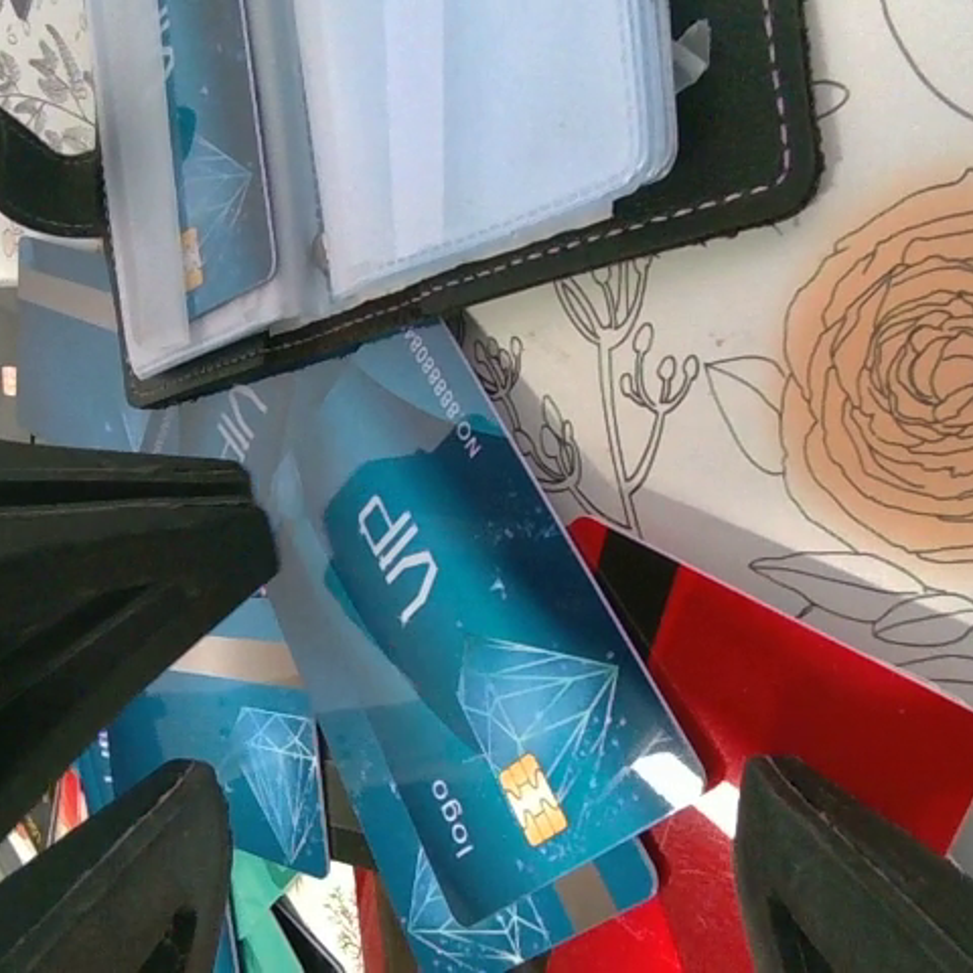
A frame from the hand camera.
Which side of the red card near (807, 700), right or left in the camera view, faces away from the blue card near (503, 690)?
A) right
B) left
A)
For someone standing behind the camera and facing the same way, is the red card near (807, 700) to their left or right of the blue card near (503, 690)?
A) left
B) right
B)
